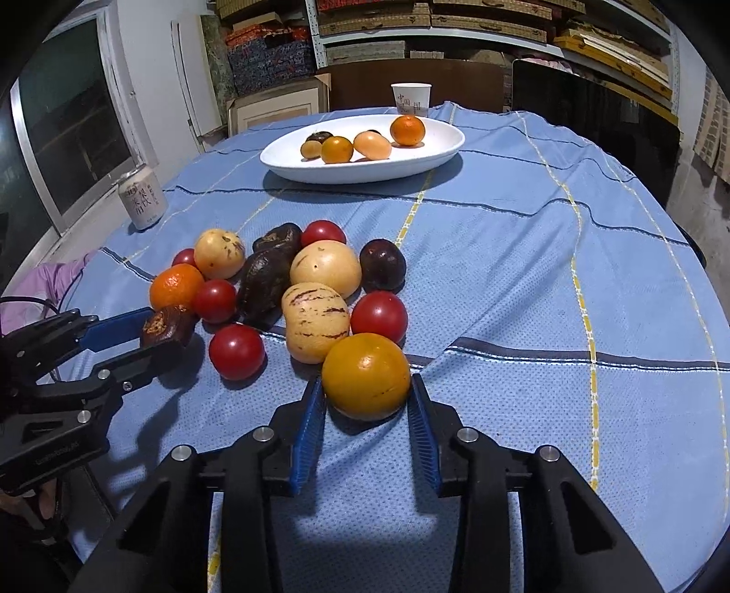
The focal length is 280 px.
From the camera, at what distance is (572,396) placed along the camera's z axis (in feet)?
0.370

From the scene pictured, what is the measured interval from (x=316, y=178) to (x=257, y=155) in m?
0.264

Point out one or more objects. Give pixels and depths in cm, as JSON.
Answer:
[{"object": "yellow-orange tomato", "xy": [367, 375], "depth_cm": 10.4}]

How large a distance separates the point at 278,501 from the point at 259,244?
16.8 centimetres

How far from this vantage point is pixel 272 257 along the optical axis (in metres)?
0.154

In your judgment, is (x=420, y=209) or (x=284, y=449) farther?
(x=420, y=209)

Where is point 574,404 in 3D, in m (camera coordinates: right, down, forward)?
(0.107, 0.048, 0.109)

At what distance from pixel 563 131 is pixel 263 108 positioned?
141.6cm

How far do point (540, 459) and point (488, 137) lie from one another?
474 mm

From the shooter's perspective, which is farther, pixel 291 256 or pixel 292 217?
pixel 292 217

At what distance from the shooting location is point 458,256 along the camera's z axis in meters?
0.189

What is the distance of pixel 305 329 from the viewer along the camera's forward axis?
0.399ft

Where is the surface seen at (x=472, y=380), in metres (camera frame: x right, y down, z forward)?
(0.052, 0.034, 0.128)

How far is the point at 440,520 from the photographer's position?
88mm

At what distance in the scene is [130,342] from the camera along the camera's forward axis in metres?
0.171

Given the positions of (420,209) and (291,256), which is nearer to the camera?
(291,256)

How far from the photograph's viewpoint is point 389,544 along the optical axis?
84 millimetres

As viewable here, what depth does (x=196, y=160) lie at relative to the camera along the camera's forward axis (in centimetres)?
45.6
